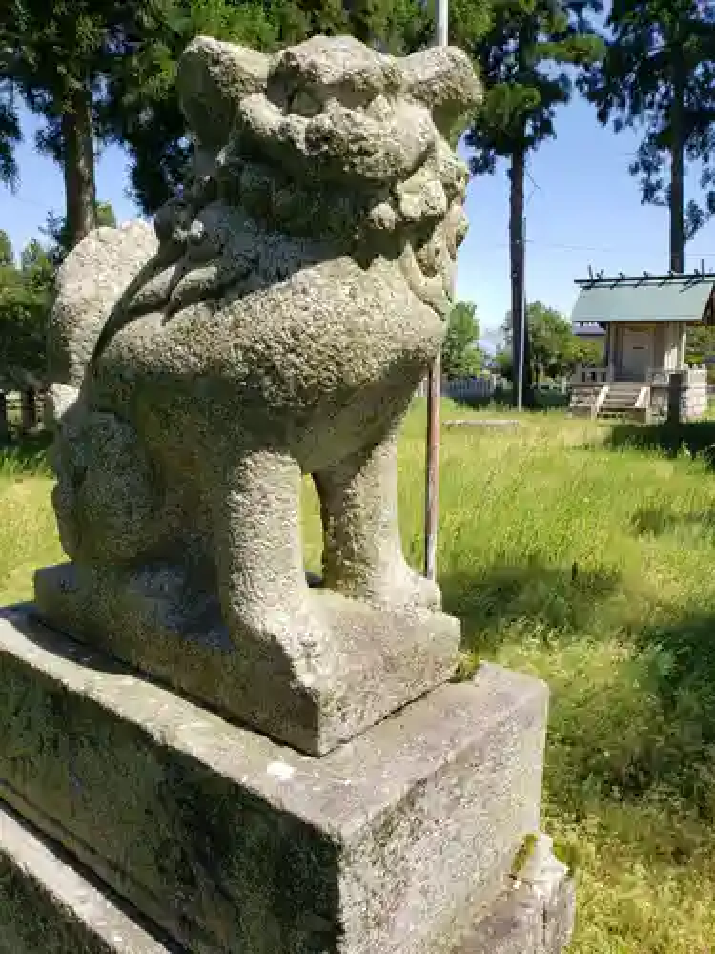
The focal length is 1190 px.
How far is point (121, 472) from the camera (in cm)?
147.9
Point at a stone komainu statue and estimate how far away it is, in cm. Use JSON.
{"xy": [260, 374], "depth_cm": 129.8}
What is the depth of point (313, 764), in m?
1.339
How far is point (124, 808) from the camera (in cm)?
146.2
